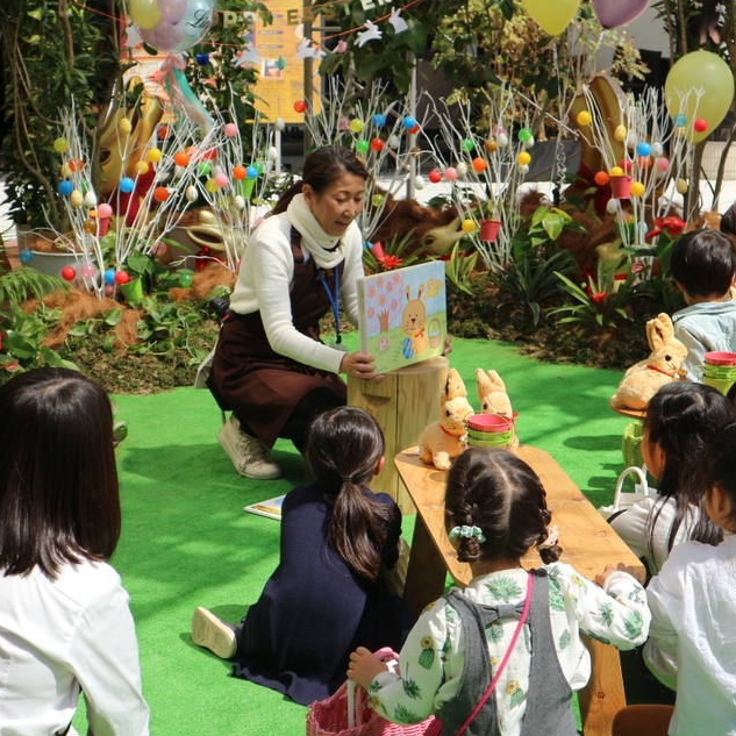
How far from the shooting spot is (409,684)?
1.92 m

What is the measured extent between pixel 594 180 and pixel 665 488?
426 cm

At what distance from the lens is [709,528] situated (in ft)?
7.51

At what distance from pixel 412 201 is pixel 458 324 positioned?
112 cm

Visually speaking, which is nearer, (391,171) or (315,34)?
(315,34)

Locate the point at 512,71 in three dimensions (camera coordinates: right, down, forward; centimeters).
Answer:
(151, -311, 1093)

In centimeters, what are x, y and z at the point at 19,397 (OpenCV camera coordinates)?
(-54, 5, 162)

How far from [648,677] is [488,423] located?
786mm

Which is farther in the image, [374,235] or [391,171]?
[391,171]

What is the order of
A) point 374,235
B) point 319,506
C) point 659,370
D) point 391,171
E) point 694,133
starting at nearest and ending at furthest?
1. point 319,506
2. point 659,370
3. point 694,133
4. point 374,235
5. point 391,171

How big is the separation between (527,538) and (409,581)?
1205 millimetres

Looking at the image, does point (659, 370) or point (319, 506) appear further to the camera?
point (659, 370)

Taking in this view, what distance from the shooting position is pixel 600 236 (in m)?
6.10

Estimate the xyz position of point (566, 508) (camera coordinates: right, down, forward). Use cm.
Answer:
(51, 36, 270)

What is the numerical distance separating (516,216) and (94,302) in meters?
2.53

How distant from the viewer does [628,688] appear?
277 cm

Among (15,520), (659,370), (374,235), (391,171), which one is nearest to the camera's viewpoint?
(15,520)

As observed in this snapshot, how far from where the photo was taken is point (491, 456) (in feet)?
6.57

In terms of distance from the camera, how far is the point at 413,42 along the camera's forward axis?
593 centimetres

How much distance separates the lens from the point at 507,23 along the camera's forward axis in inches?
429

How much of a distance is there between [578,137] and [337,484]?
4.56 m

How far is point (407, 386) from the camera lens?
12.1ft

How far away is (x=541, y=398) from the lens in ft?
16.7
